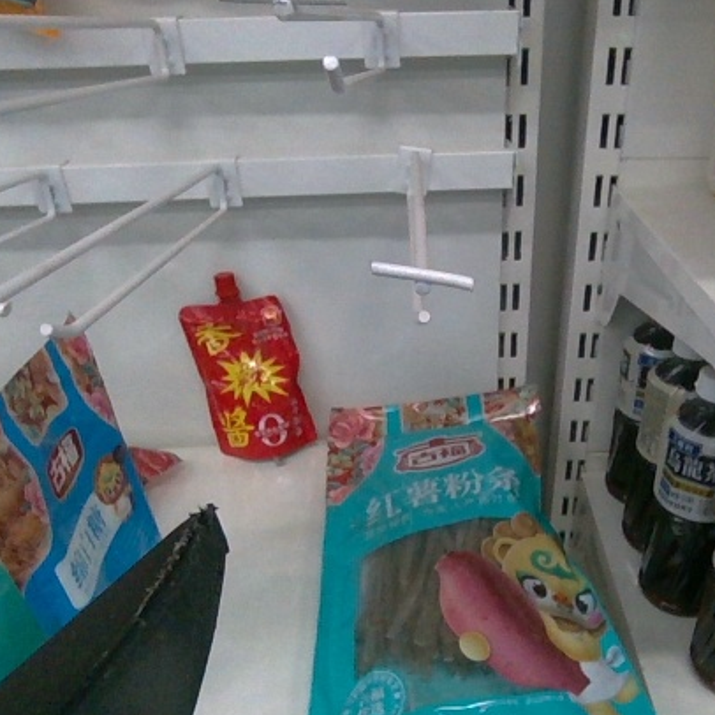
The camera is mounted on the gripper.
* **the red pouch at pixel [242, 342] major axis length (millimetres):** 175
* **sensor-to-teal packet at pixel [472, 664] distance (millimetres):** 414
* **grip width for the red pouch at pixel [242, 342] (millimetres):** 89
